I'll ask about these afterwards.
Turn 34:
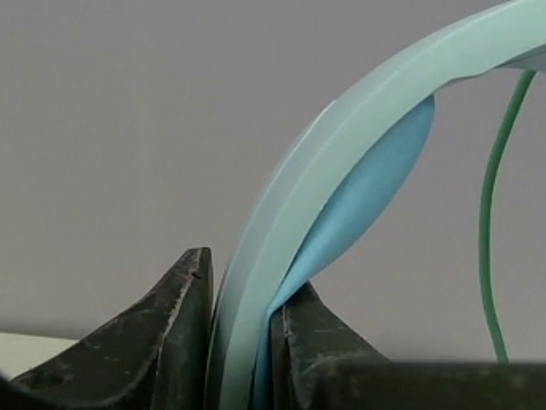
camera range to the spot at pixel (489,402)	3 centimetres
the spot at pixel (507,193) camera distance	54 centimetres
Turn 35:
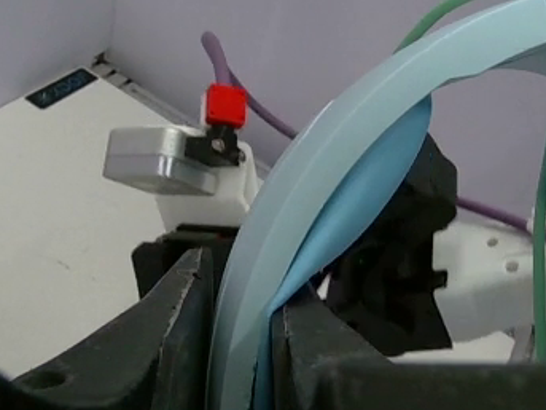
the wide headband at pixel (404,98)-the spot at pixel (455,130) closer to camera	The wide headband at pixel (404,98)
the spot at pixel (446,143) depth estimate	77 centimetres
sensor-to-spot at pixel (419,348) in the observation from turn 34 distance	67 centimetres
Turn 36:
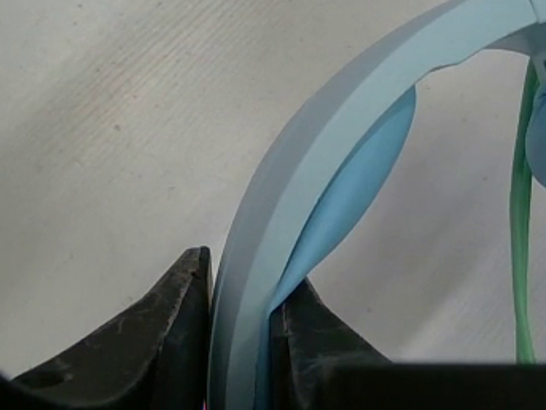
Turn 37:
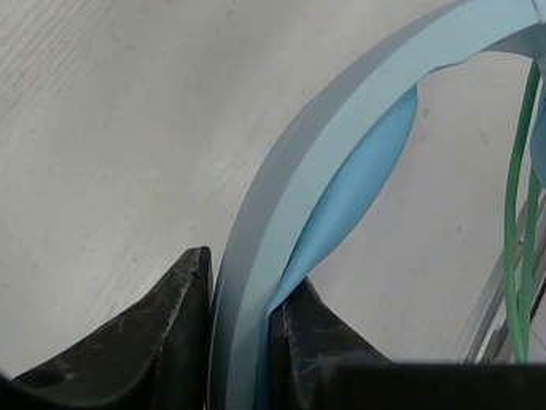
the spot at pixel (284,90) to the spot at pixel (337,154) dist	26 centimetres
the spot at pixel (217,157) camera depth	34 centimetres
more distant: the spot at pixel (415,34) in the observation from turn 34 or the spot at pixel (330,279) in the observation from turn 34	The spot at pixel (330,279) in the observation from turn 34
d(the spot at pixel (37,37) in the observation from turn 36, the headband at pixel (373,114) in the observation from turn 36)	22 centimetres
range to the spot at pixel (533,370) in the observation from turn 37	3 centimetres
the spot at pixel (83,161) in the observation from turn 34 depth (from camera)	54 centimetres
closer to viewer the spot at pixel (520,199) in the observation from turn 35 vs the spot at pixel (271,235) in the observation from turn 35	The spot at pixel (271,235) in the observation from turn 35
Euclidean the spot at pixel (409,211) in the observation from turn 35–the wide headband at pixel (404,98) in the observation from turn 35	24 centimetres
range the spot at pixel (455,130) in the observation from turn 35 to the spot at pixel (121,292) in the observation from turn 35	43 centimetres
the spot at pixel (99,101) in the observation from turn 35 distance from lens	86 centimetres
